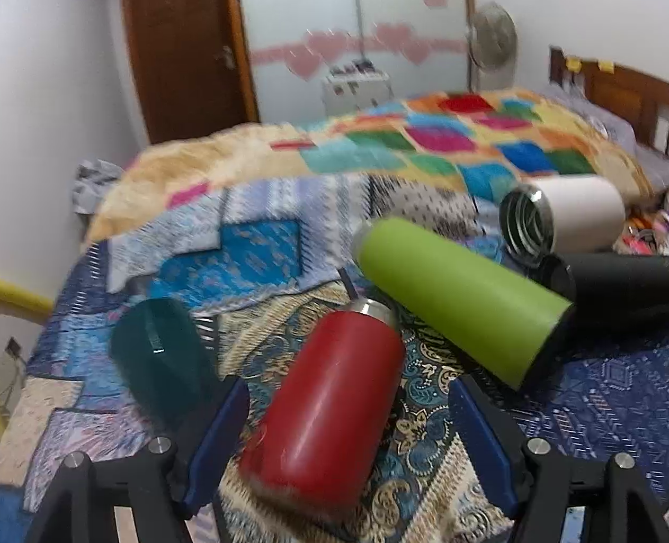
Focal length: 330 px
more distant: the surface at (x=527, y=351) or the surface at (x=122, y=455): the surface at (x=122, y=455)
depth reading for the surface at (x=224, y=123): 231.1 cm
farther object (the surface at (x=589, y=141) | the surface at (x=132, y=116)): the surface at (x=132, y=116)
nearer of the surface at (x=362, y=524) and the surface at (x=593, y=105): the surface at (x=362, y=524)
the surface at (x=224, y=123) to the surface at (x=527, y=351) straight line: 267.9 cm
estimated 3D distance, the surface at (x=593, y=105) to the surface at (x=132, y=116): 298.9 cm
